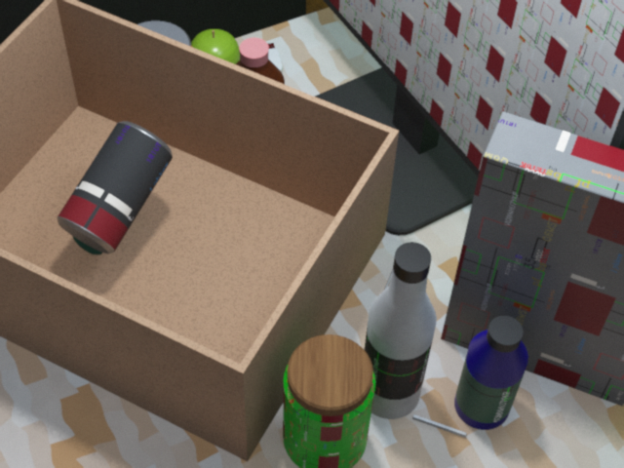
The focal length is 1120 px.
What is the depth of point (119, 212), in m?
1.095
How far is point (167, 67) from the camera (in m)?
1.162
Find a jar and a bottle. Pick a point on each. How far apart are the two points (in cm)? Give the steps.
Jar: at (328, 403), depth ≈ 93.5 cm
Bottle: at (401, 333), depth ≈ 95.7 cm
Offset across the image ≈ 8.4 cm
Depth offset = 95.7 - 93.5 = 2.2 cm
Straight-line distance = sqrt(offset across the image^2 + depth offset^2) = sqrt(8.4^2 + 2.2^2) = 8.7 cm
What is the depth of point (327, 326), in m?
1.125
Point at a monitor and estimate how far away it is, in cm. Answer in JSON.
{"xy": [477, 82], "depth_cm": 106.4}
